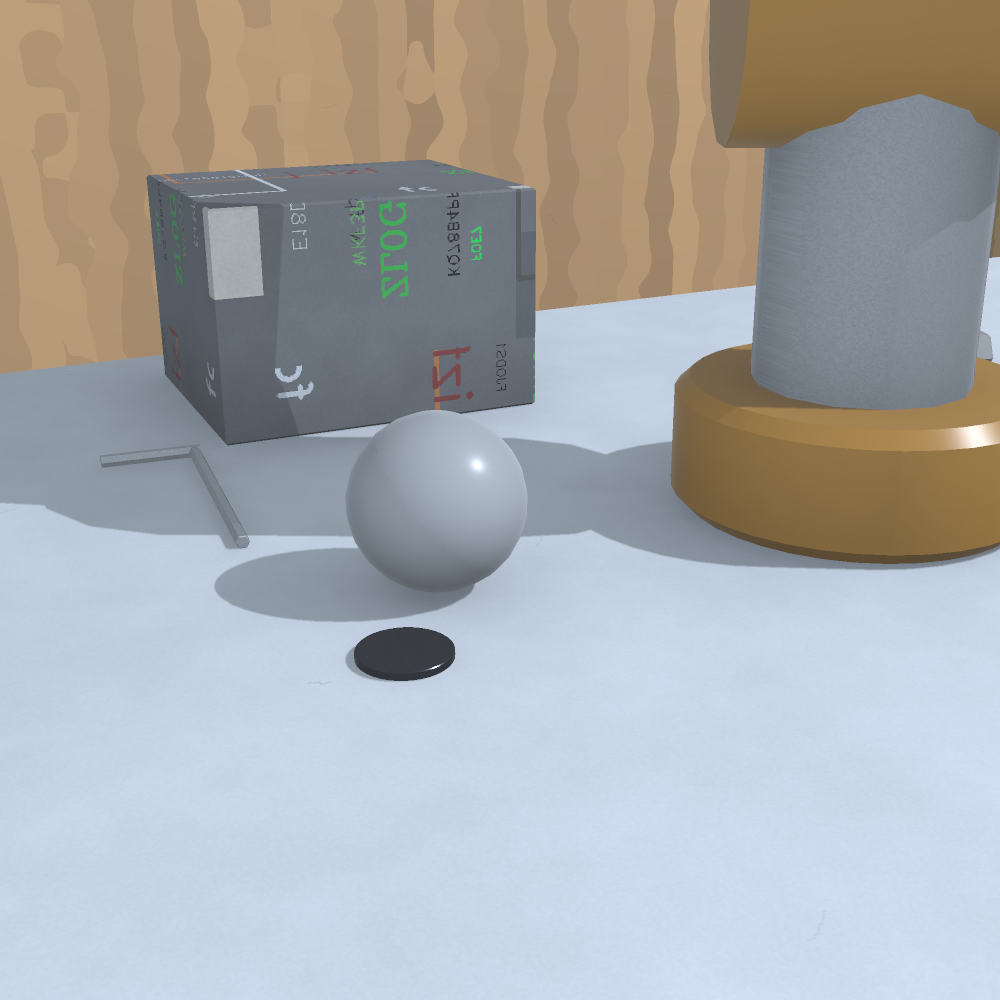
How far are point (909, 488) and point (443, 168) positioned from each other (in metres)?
0.237

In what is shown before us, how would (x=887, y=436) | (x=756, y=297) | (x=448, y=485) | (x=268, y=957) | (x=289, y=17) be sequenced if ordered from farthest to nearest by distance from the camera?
1. (x=289, y=17)
2. (x=756, y=297)
3. (x=887, y=436)
4. (x=448, y=485)
5. (x=268, y=957)

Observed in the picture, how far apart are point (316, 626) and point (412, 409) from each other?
0.156m

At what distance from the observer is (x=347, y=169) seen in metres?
0.487

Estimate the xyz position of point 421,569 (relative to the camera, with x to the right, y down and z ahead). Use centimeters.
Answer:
(-1.8, 1.6, 30.1)

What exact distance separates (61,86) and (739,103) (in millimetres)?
597

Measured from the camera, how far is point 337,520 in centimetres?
36.3

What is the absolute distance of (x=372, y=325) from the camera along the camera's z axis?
0.430 m

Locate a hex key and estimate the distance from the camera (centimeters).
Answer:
[203,472], 39.0 centimeters

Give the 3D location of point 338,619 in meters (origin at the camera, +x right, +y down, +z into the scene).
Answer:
(-0.037, 0.027, 0.305)

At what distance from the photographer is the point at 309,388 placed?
0.428 m

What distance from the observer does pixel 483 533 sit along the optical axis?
0.299 meters

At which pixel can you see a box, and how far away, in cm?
(343,294), 42.3 cm

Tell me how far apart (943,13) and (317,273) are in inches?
7.88

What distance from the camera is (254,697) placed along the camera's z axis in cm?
27.1

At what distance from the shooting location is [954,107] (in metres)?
0.313

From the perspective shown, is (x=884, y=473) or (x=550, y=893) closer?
(x=550, y=893)

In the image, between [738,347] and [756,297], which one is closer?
[756,297]

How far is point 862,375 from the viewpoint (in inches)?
13.21
